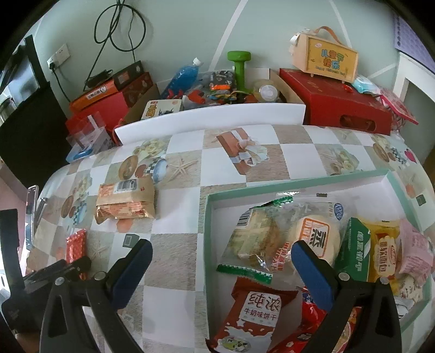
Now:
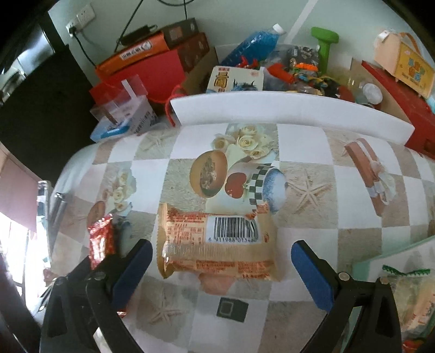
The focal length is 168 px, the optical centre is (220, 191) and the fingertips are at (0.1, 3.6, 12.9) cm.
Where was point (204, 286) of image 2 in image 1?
[118, 229]
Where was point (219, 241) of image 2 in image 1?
[119, 191]
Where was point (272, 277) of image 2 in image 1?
[148, 214]
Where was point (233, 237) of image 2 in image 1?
[124, 188]
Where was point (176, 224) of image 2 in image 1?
[103, 189]
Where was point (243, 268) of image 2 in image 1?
[131, 207]
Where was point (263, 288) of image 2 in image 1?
[147, 225]
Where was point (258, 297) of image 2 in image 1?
[144, 231]
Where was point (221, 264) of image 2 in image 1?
[121, 205]
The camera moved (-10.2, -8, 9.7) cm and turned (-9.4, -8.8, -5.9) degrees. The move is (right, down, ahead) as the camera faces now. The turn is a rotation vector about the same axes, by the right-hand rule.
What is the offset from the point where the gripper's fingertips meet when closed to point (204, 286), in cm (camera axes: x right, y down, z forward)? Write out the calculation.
Same point in image 1: (118, 229)
Lens distortion: significant, but it mostly cancels in the depth
Corrected for the turn = (118, 229) rotated by (9.4, 8.8, 5.9) degrees = (150, 191)
Disparity in y = 191 − 286 = -95 px
Pixels from centre = 191 − 191 = 0 px
Depth = (focal length × move down − pixels from centre × move ahead) / disparity = (168 × (-8) − 0 × 9.7) / (-95) = (-1344 − 0) / (-95) = -1344 / (-95) = 14.1 cm
Right of the camera ≈ -1.5 cm
Down from the camera ≈ 9.1 cm
From the fingertips = (right, down, depth) − fingertips = (-1.5, 9.1, 14.1) − (0.1, 3.6, 12.9) = (-1.6, 5.5, 1.2) cm
If I closed now, would that point be between the fingertips? no
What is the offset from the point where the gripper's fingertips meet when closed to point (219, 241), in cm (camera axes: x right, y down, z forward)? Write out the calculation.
Same point in image 1: (119, 191)
Lens distortion: significant, but it mostly cancels in the depth
Corrected for the turn = (119, 191) rotated by (9.4, 8.8, 5.9) degrees = (152, 156)
Disparity in y = 156 − 241 = -85 px
Pixels from centre = 156 − 191 = -35 px
Depth = (focal length × move down − pixels from centre × move ahead) / disparity = (168 × (-8) − (-35) × 9.7) / (-85) = (-1344 − (-339.5)) / (-85) = -1004.5 / (-85) = 11.8 cm
Right of the camera = (x − centre x) × depth / focal length = (219 − 220) × 11.8 / 168 = -0.1 cm
Down from the camera = (y − centre y) × depth / focal length = (241 − 191) × 11.8 / 168 = 3.5 cm
From the fingertips = (right, down, depth) − fingertips = (-0.1, 3.5, 11.8) − (0.1, 3.6, 12.9) = (-0.2, -0.1, -1.1) cm
If I closed now, would that point be between the fingertips? yes
